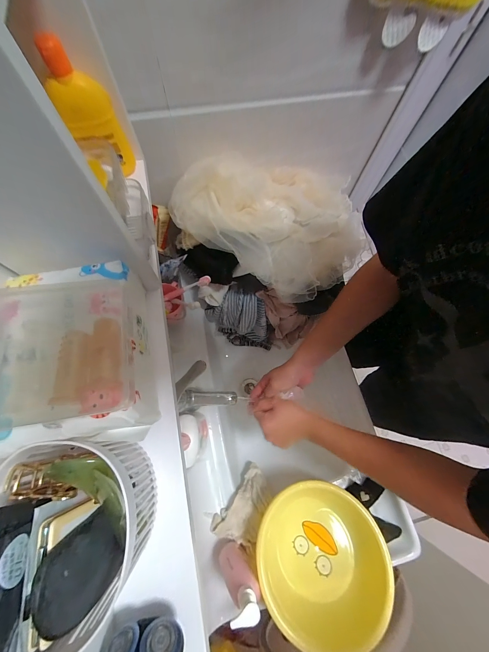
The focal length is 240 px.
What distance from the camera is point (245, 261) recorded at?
0.502 metres

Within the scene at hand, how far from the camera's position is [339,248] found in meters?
0.518

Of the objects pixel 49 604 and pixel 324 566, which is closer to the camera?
pixel 49 604

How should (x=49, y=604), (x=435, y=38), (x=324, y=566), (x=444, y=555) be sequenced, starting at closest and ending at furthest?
(x=49, y=604)
(x=435, y=38)
(x=324, y=566)
(x=444, y=555)

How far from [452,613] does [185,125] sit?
4.062 feet

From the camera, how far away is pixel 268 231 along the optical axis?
48.1cm

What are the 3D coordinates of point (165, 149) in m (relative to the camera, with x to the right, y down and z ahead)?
(-0.148, -0.332, 0.456)

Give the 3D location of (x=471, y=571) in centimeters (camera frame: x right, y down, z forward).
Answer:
(62.9, 67.8, 67.0)

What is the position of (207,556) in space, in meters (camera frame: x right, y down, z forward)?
(-0.073, 0.455, 0.478)

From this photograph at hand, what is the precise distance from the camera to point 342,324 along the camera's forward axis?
0.470 m

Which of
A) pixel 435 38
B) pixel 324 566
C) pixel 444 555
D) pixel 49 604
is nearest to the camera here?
pixel 49 604

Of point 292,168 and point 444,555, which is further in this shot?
point 444,555

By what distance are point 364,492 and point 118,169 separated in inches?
27.29

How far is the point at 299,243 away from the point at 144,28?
369 mm

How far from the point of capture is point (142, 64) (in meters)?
0.335

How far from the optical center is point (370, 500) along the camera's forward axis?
1.644 ft

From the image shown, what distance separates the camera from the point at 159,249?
0.588m

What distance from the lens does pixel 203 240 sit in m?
0.484

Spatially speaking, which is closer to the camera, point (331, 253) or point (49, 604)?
point (49, 604)

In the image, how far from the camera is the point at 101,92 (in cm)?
27.5

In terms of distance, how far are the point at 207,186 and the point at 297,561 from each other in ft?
2.432

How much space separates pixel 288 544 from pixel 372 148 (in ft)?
2.799

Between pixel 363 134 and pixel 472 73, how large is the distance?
0.170m
